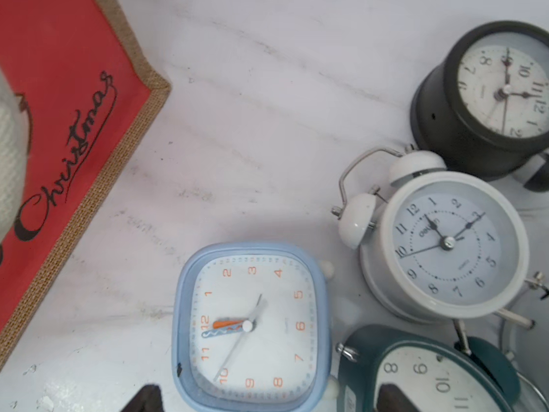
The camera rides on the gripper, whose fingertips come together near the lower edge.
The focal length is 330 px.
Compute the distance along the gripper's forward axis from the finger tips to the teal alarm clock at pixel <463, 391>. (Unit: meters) The teal alarm clock at pixel <463, 391> is 0.053 m ahead.
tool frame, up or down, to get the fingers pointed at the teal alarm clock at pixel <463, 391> To aim directly at the teal alarm clock at pixel <463, 391>, the end effector must shift, in its own frame, down.
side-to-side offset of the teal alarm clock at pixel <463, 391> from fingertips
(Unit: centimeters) 10.0 cm to the right or so.
